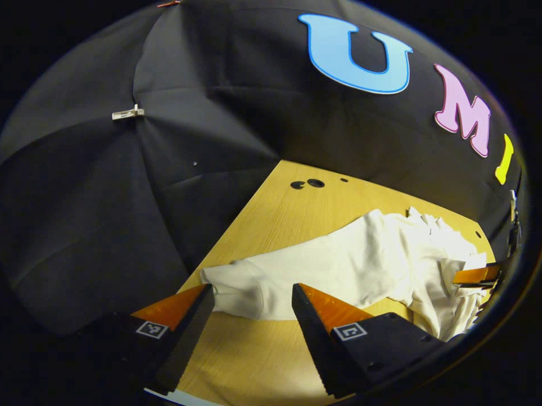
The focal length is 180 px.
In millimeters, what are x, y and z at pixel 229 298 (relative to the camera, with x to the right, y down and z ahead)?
(-51, 139, 198)

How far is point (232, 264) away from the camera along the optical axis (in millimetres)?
255

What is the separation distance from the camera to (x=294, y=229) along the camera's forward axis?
348 millimetres

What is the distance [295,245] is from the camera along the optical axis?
30.4 centimetres

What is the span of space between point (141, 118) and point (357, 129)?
0.613 m

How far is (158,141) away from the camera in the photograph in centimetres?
41.0

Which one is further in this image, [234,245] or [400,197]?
[400,197]

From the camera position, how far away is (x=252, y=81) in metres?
0.406

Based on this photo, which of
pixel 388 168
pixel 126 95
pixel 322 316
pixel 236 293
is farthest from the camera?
pixel 388 168

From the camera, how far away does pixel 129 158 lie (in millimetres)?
346

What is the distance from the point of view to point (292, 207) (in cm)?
41.5

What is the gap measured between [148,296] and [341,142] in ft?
2.637

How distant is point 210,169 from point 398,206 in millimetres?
612

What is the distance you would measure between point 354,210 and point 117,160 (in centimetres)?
61.1

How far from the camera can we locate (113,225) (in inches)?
12.44

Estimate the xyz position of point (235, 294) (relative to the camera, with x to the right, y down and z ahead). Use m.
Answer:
(-0.044, 0.134, 0.204)

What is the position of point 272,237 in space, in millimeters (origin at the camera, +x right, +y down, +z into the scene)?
(4, 72, 326)

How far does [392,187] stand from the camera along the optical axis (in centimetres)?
55.4

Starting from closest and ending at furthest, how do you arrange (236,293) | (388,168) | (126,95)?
(236,293)
(126,95)
(388,168)

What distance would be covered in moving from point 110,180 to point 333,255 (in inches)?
20.50

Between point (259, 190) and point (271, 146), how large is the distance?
22.0cm

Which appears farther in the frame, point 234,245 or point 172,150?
point 172,150

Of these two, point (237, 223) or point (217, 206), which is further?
point (217, 206)
